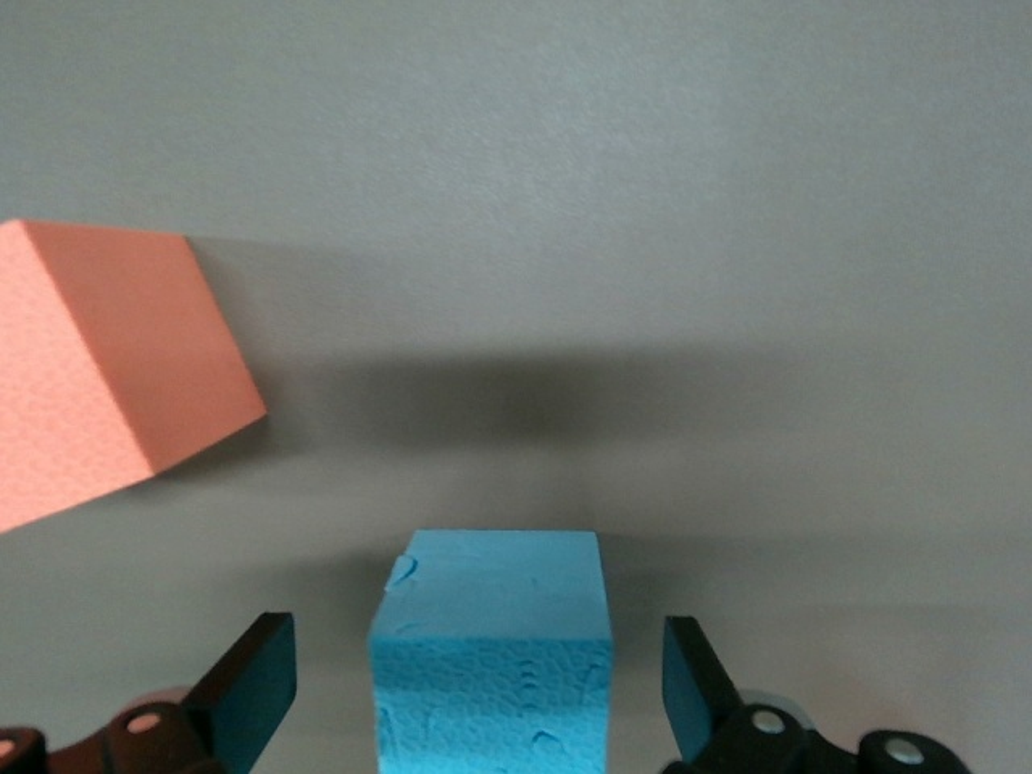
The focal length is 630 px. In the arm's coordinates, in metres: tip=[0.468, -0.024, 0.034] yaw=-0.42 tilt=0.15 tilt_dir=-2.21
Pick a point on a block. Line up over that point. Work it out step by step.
Block: pixel (489, 637)
Where the gripper would land: (481, 630)
Gap right in the image ≈ 0.004 m
Gap up in the image ≈ 0.008 m
Image right, in the arm's axes = (cos(yaw), sin(yaw)) = (cos(-0.42), sin(-0.42)) = (0.913, -0.408)
Image up, in the arm's axes = (-sin(yaw), cos(yaw)) = (0.408, 0.913)
Move = gap right × image right + gap up × image up = 0.004 × (0.913, -0.408) + 0.008 × (0.408, 0.913) = (0.007, 0.006) m
Goal = tip + move = (0.468, -0.024) + (0.007, 0.006) = (0.475, -0.018) m
Length of the move = √(0.007² + 0.006²) = 0.009 m
Lined up before the move (within 0.02 m)? 0.009 < 0.02, so yes
